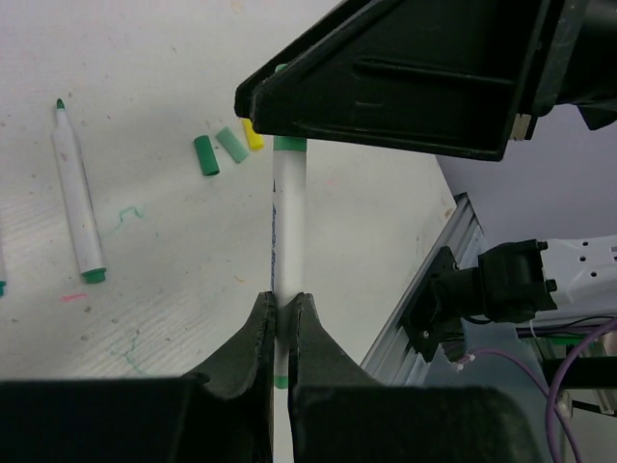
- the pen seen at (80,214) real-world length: 0.108 m
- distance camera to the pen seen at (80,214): 0.213 m
